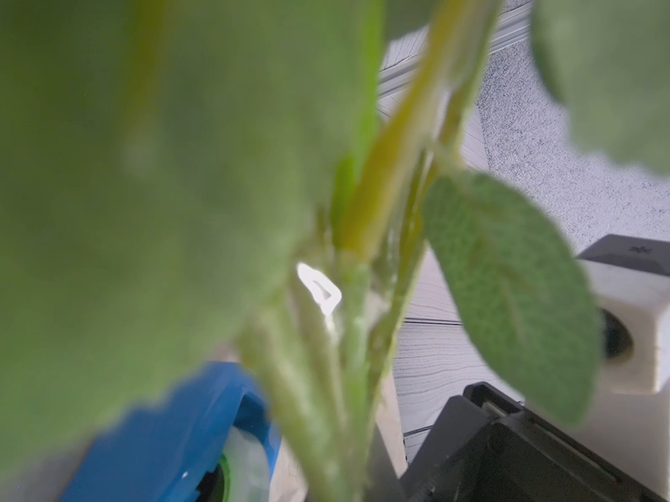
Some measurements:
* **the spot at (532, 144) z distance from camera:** 452 mm
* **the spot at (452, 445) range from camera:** 102 mm
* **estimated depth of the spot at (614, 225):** 418 mm
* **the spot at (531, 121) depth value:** 450 mm
